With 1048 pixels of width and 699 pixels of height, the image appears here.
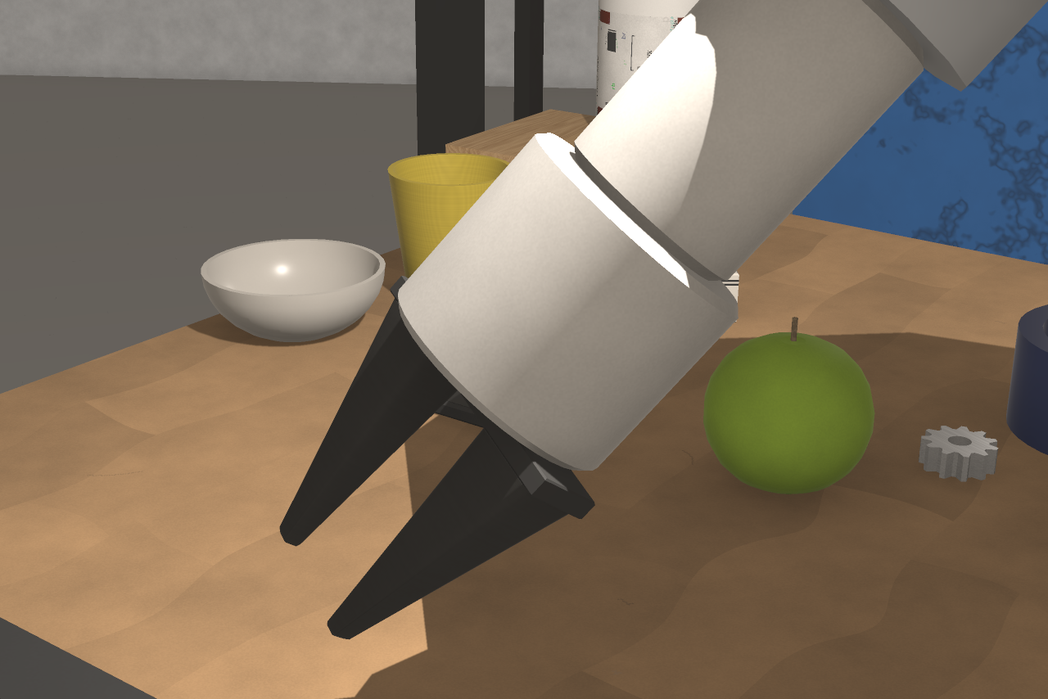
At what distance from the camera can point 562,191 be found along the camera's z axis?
374 mm

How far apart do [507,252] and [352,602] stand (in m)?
0.104

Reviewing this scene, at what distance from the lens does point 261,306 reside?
809 millimetres

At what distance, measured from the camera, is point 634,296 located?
0.372 meters

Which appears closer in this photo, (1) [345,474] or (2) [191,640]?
(1) [345,474]

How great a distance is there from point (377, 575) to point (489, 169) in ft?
1.705

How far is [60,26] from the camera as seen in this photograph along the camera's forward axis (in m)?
4.418

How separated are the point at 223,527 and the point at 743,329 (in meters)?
0.341

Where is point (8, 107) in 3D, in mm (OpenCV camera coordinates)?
(-1347, -632, 4094)

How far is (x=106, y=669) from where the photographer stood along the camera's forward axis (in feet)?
1.801

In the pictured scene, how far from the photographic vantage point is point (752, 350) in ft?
2.177

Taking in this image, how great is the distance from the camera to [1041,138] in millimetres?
1313

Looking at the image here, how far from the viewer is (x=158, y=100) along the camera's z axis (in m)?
4.190

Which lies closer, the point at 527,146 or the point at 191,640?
the point at 527,146

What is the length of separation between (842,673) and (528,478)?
219mm

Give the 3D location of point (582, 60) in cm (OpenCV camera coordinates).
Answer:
(16.2, -80.3, 434.5)

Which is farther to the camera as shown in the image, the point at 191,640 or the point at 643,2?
the point at 643,2
